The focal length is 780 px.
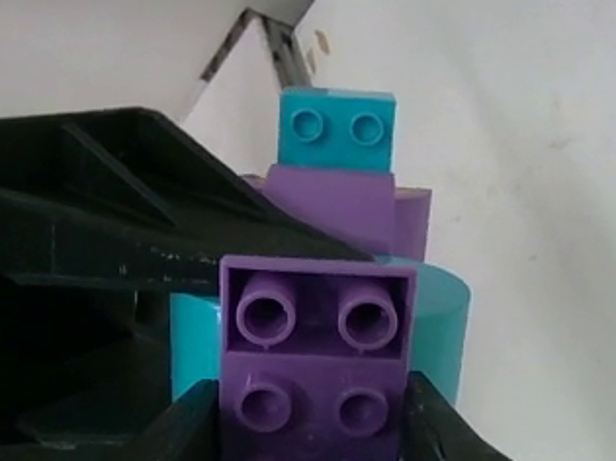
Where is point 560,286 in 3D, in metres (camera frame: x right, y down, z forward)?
(0.136, 0.030, 0.410)

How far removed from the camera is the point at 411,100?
1.762 feet

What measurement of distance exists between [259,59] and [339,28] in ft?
0.371

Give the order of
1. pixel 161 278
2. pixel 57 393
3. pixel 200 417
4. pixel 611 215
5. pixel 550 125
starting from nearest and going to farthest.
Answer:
pixel 200 417, pixel 161 278, pixel 57 393, pixel 611 215, pixel 550 125

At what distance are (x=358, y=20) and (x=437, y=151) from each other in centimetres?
15.2

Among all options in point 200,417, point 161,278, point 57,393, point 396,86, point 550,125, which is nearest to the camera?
point 200,417

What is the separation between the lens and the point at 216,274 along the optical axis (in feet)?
0.491

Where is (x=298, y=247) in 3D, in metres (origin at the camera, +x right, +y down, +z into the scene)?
(-0.002, 0.004, 0.162)

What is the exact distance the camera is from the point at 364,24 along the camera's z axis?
0.598 meters

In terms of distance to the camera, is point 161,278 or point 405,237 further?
point 405,237

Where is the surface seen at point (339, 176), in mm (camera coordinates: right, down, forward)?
(8, -13, 189)

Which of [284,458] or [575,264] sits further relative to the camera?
[575,264]

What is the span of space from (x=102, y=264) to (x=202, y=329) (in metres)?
0.023

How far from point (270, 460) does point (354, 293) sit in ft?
0.106

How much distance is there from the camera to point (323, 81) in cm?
63.0

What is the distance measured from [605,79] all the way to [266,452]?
34.5cm

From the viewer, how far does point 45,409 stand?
17.2 centimetres

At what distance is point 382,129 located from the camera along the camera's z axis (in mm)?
196

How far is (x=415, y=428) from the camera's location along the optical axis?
11.1 cm

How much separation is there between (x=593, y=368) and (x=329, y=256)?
274 mm

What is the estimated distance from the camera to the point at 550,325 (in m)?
0.410

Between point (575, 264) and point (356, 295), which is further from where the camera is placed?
point (575, 264)

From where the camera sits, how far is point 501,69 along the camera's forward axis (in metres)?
0.472
